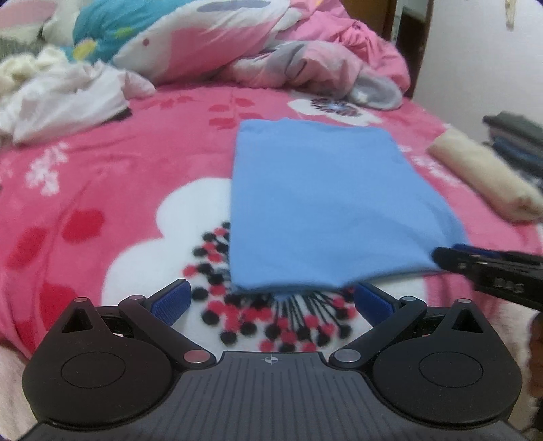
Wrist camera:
Which has more distance from the camera: the surface at (207,248) or the surface at (206,15)? Answer: The surface at (206,15).
Which of the surface at (200,37) and the surface at (136,181) is at the greater distance from the camera? Answer: The surface at (200,37).
Please compute the straight-line distance between the surface at (135,345) and the surface at (463,316). Roughly is fine. Answer: 113mm.
